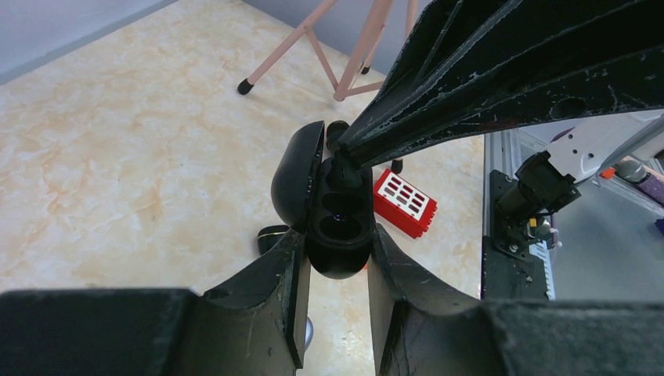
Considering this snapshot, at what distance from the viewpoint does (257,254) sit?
413 mm

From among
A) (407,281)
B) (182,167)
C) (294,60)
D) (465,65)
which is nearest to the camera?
(407,281)

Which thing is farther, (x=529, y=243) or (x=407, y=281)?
(x=529, y=243)

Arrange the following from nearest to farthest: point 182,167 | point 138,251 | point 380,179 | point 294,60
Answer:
point 138,251 < point 182,167 < point 380,179 < point 294,60

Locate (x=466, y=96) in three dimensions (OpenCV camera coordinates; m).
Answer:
(0.044, -0.031, 0.115)

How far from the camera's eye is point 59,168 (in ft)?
1.280

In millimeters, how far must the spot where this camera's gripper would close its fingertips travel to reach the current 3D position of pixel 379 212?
369

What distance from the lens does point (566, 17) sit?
0.092 m

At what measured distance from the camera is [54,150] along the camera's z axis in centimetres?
40.1

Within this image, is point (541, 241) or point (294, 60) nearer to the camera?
point (541, 241)

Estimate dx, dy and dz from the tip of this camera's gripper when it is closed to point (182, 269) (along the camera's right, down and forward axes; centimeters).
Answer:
(-17.1, 7.0, 22.3)

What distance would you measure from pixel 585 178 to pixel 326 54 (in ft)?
1.781

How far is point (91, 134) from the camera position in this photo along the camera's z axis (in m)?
0.431

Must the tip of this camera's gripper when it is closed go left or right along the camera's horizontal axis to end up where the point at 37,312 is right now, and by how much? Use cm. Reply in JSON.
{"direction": "left", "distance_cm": 2.9}

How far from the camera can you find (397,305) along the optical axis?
0.222 feet

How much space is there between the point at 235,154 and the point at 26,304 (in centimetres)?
47.8

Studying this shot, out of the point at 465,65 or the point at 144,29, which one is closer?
the point at 465,65

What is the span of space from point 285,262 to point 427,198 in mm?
460

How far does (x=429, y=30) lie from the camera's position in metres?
0.144

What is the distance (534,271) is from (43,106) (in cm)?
75.2

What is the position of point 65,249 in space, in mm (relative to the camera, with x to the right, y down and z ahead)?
(-279, 63, 343)

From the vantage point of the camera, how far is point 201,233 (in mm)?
404

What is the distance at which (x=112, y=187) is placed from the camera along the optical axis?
1.311ft

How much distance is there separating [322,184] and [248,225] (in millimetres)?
324

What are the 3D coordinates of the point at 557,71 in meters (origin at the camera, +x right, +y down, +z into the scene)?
(0.067, -0.035, 0.102)

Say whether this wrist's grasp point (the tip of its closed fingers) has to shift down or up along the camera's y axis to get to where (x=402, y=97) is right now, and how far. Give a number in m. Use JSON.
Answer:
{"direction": "up", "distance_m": 0.055}

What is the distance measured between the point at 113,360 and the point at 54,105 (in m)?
0.552
